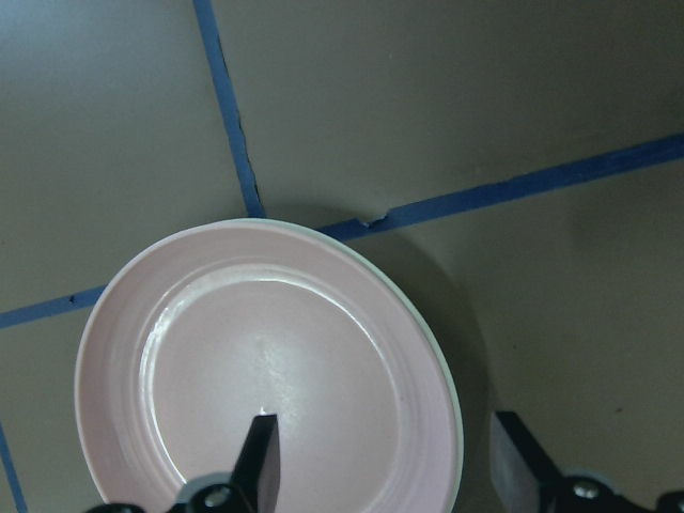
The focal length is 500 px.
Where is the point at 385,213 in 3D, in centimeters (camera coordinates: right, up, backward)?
(2.0, 2.2, -24.5)

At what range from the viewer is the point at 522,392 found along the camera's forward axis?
9.34 inches

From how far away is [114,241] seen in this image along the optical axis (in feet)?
0.977

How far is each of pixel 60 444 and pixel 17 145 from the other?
19.8 cm

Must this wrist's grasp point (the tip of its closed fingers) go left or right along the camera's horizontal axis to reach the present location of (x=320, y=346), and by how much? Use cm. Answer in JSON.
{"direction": "left", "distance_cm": 2.5}

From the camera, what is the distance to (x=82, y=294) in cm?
31.1

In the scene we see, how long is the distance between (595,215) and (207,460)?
0.804ft

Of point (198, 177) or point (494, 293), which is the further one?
point (198, 177)

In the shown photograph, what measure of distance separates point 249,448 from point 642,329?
0.180 metres

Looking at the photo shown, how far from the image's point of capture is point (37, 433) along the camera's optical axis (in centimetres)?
33.9

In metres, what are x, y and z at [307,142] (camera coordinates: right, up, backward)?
(-0.019, 0.059, -0.253)

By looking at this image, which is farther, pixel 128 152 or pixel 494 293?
pixel 128 152

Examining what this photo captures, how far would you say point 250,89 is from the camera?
0.258m

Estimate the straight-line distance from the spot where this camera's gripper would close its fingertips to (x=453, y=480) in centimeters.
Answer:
9.0

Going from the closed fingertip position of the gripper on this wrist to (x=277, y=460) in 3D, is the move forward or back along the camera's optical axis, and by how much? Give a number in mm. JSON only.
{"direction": "back", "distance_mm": 33}

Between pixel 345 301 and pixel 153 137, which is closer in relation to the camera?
pixel 345 301

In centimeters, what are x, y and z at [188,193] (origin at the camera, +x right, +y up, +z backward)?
(-8.8, 3.6, -27.8)

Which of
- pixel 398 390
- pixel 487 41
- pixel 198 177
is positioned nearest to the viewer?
pixel 487 41

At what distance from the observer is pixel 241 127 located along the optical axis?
0.864 feet

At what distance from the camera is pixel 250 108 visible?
0.260m

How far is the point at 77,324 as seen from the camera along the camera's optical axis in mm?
316

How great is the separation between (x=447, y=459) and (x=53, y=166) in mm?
281

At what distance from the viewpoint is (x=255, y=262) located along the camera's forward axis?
254 millimetres

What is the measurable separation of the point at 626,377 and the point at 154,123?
0.896ft

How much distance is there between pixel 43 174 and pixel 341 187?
194 millimetres

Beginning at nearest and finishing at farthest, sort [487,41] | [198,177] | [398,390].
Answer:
[487,41] → [398,390] → [198,177]

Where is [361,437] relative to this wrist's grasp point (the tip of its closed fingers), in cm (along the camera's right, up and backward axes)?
(-0.4, -3.6, -9.8)
